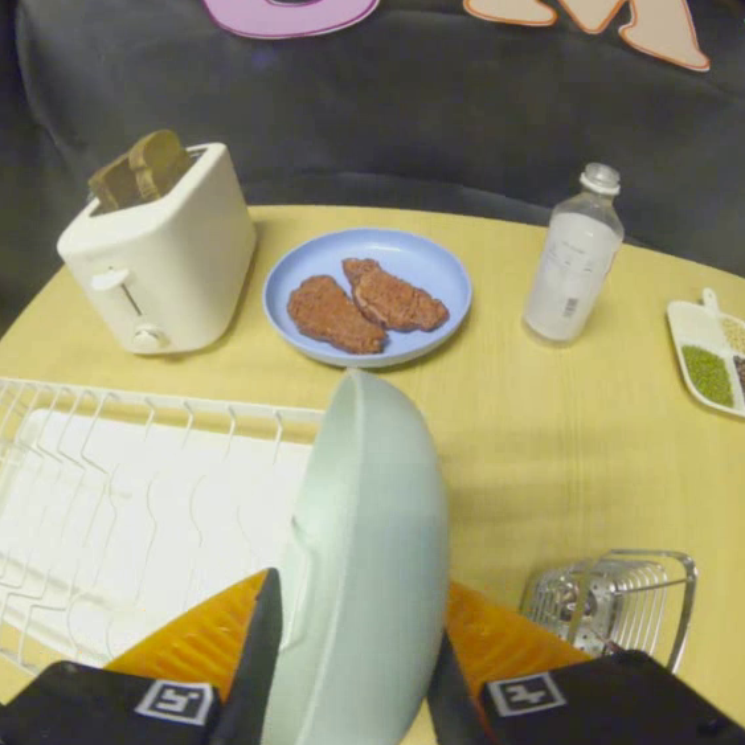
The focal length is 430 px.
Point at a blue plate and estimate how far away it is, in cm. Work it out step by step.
Location: (404, 252)
Edges: (263, 297), (471, 297)
Size in the image = 471 - 263 = 208 px
Real size: about 19.7 cm
Distance from the camera = focal length * real size / size in the image = 430 * 19.7 / 208 = 40.7 cm
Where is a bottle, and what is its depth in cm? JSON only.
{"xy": [585, 232], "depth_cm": 25.3}
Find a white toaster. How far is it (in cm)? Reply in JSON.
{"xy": [156, 254], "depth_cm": 29.9}
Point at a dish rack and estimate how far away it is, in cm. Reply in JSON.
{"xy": [109, 506], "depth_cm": 30.6}
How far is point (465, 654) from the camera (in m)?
0.084
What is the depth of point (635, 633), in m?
0.216
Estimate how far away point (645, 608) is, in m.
0.225
